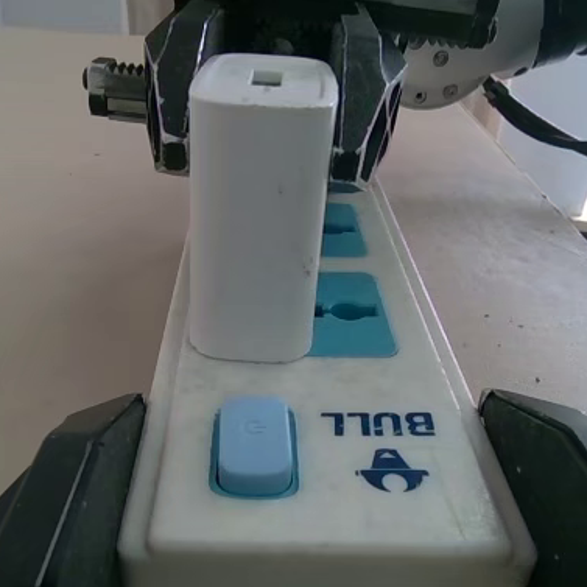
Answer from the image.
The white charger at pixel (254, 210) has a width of 22 millimeters.
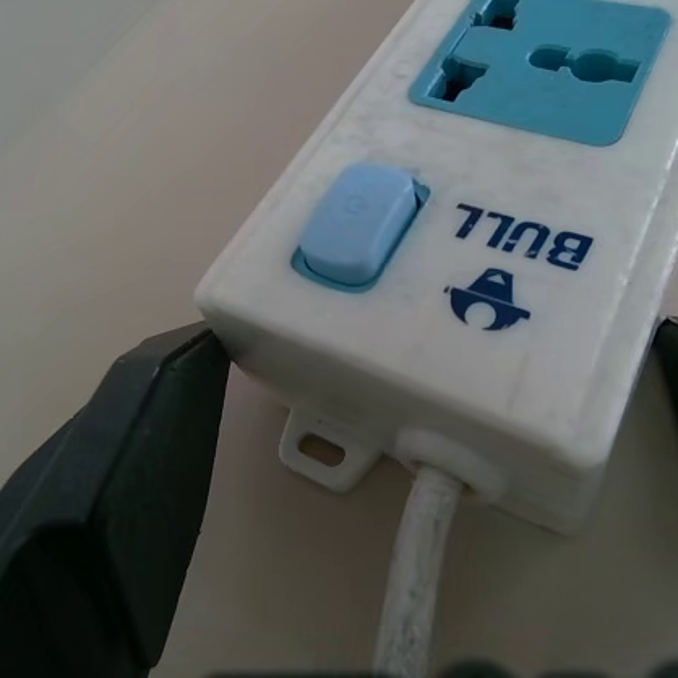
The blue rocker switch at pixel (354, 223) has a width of 12 millimeters.
